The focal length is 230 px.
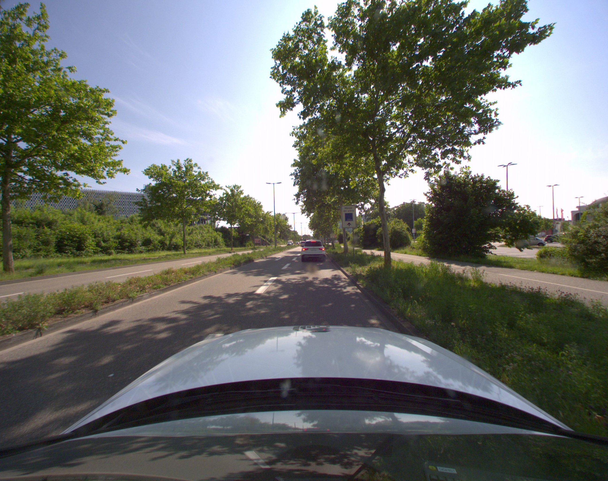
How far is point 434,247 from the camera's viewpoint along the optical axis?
17.6 metres

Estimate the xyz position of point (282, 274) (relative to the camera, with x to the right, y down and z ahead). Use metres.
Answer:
(-1.20, 1.60, 10.54)

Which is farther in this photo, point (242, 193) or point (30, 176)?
point (242, 193)

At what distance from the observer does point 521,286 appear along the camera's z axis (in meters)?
6.65

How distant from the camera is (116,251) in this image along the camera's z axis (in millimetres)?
30479

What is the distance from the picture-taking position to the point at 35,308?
4083 mm

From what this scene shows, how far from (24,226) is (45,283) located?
22.8 metres

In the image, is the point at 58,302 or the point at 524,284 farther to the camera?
the point at 524,284

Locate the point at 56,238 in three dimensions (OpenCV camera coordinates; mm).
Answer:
(-25918, -25, 23440)

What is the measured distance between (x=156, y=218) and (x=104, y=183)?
10293 millimetres

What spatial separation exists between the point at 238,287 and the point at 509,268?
39.2 ft

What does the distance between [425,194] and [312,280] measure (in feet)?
47.2

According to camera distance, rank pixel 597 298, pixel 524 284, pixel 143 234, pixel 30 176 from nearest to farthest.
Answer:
pixel 597 298, pixel 524 284, pixel 30 176, pixel 143 234

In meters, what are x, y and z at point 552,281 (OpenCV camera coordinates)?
(7.78, 1.35, 7.26)

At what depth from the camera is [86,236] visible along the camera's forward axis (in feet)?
83.6

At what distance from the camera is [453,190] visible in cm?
1629

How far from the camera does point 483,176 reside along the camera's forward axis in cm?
1595

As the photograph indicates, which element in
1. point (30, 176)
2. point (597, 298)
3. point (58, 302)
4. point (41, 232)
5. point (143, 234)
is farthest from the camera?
point (143, 234)

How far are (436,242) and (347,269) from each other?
10794 mm

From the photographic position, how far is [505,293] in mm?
5834

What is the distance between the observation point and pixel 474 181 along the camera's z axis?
53.0 ft

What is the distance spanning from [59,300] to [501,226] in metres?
20.8
